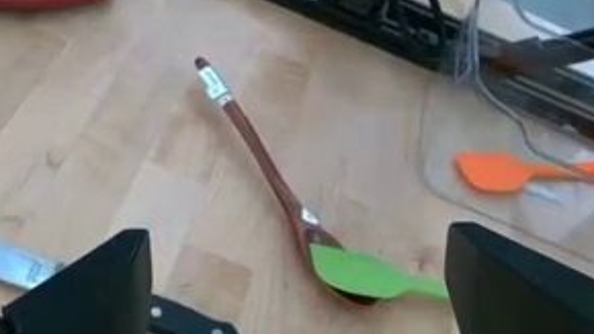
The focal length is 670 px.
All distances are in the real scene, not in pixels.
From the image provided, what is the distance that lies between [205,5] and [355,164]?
7.75 inches

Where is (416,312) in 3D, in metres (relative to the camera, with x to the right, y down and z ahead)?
(0.078, 0.096, 0.455)

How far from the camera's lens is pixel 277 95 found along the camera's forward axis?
1.765 ft

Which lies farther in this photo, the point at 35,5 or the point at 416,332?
the point at 35,5

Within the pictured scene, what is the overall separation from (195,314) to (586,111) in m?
0.458

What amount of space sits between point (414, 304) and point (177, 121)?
20.9 centimetres

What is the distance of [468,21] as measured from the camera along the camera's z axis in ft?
1.750

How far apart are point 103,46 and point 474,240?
0.451 meters

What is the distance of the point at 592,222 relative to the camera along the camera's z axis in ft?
1.864

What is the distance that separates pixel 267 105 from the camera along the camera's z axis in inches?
20.75

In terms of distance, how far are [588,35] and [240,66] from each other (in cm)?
30.6

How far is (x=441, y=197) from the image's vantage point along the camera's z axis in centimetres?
53.2

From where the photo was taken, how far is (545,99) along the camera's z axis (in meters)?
0.652

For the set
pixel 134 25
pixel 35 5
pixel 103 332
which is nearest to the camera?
pixel 103 332

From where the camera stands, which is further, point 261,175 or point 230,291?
point 261,175

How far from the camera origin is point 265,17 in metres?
0.597

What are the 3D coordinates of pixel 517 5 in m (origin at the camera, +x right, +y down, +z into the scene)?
(0.195, -0.145, 0.606)

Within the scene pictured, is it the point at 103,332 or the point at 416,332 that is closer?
the point at 103,332

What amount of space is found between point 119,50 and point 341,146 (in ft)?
0.620

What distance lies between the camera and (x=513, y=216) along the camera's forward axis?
54.6cm

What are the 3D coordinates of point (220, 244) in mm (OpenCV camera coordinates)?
(-51, 50, 430)

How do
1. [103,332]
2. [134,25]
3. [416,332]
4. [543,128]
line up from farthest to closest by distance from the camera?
1. [543,128]
2. [134,25]
3. [416,332]
4. [103,332]

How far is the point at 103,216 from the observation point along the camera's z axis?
411 millimetres
